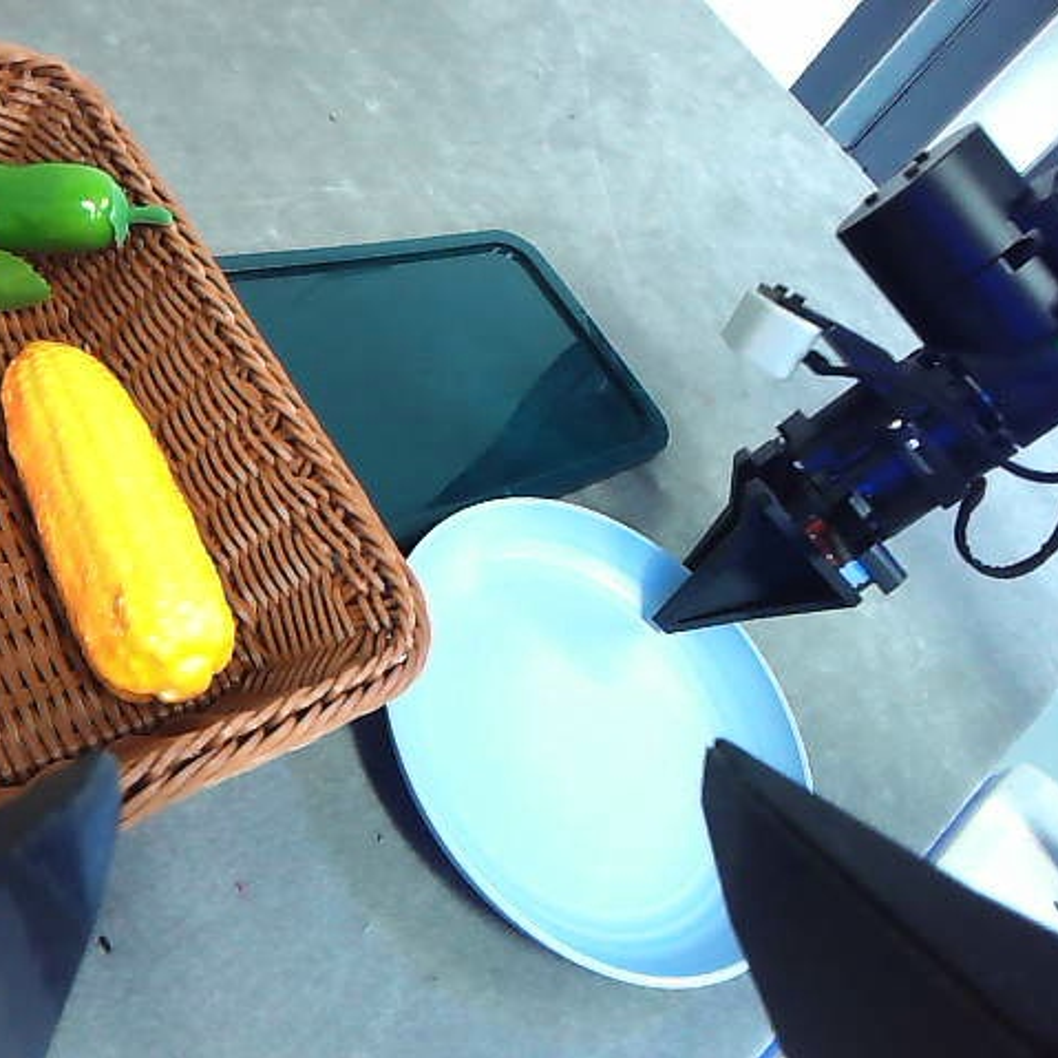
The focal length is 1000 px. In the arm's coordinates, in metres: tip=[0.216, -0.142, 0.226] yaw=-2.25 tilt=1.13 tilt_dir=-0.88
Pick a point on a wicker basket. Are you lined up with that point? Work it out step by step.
Wicker basket: pixel (332, 661)
Going straight down, the gripper lands: below the image
Offset right in the image ≈ 0.036 m
Offset up in the image ≈ 0.123 m
Image right, in the arm's axes = (cos(yaw), sin(yaw)) = (cos(-2.25), sin(-2.25)) = (-0.628, -0.778)
Image up, in the arm's axes = (-sin(yaw), cos(yaw)) = (0.778, -0.628)
Move = offset right × image right + offset up × image up = 0.036 × (-0.628, -0.778) + 0.123 × (0.778, -0.628) = (0.073, -0.105) m
New position = tip + move = (0.216, -0.142) + (0.073, -0.105) = (0.289, -0.247) m
Length of the move = √(0.073² + (-0.105)²) = 0.128 m
Lined up (within 0.02 m)? 0.128 ≥ 0.02, so no
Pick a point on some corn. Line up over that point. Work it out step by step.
Corn: pixel (115, 517)
Going straight down, the gripper lands: below the image
Offset right in the image ≈ -0.040 m
Offset up in the image ≈ 0.146 m
Image right, in the arm's axes = (cos(yaw), sin(yaw)) = (cos(-2.25), sin(-2.25)) = (-0.628, -0.778)
Image up, in the arm's axes = (-sin(yaw), cos(yaw)) = (0.778, -0.628)
Move = offset right × image right + offset up × image up = -0.040 × (-0.628, -0.778) + 0.146 × (0.778, -0.628) = (0.139, -0.061) m
New position = tip + move = (0.216, -0.142) + (0.139, -0.061) = (0.355, -0.203) m
Length of the move = √(0.139² + (-0.061)²) = 0.152 m
Lined up before moving (within 0.02 m)? 0.152 ≥ 0.02, so no
